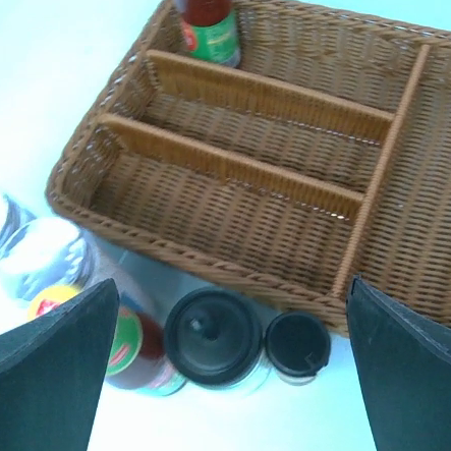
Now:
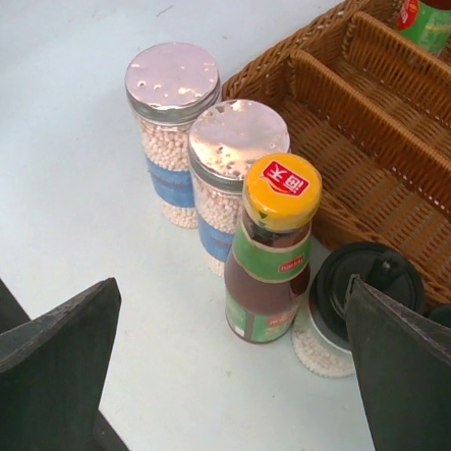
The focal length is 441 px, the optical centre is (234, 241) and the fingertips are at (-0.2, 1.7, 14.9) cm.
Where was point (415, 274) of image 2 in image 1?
[244, 303]
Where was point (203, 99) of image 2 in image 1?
[0, 235]
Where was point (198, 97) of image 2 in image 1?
out of view
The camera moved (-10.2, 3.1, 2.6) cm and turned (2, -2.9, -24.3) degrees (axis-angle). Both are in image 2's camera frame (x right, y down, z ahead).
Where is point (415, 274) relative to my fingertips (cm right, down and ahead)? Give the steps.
Same point in image 1: (244, 303)
Lens distortion: small
Corrected for the turn = (244, 303) rotated by (-2, 2.9, 24.3) degrees = (236, 322)
Disparity in x = 236 - 415 = -179 px
Pixels from centre = 236 - 234 = 2 px
Depth = (focal length · move right - pixels from centre · move ahead) / disparity = (441 · (-10.2) - 2 · 2.6) / (-179) = (-4498.2 - 5.2) / (-179) = -4503.4 / (-179) = 25.2 cm
Right of the camera = (x - centre x) · depth / focal length = (415 - 234) · 25.2 / 441 = 10.3 cm
Down from the camera = (y - centre y) · depth / focal length = (274 - 241) · 25.2 / 441 = 1.9 cm
Offset = (right, down, depth) - fingertips = (10.3, 1.9, 25.2) - (-0.2, 1.7, 14.9) = (10.5, 0.2, 10.3) cm
Between the fingers? no
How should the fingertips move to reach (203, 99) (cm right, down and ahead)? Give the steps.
Same point in image 1: (0, 235)
Lens distortion: small
Corrected for the turn = (0, 235) rotated by (-2, 2.9, 24.3) degrees = (47, 161)
Disparity in x = 47 - 203 = -156 px
Pixels from centre = 47 - 234 = -187 px
Depth = (focal length · move right - pixels from centre · move ahead) / disparity = (441 · (-10.2) - (-187) · 2.6) / (-156) = (-4498.2 - (-486.2)) / (-156) = -4012 / (-156) = 25.7 cm
Right of the camera = (x - centre x) · depth / focal length = (203 - 234) · 25.7 / 441 = -1.8 cm
Down from the camera = (y - centre y) · depth / focal length = (99 - 241) · 25.7 / 441 = -8.3 cm
Offset = (right, down, depth) - fingertips = (-1.8, -8.3, 25.7) - (-0.2, 1.7, 14.9) = (-1.6, -10.0, 10.8) cm
Between the fingers? no
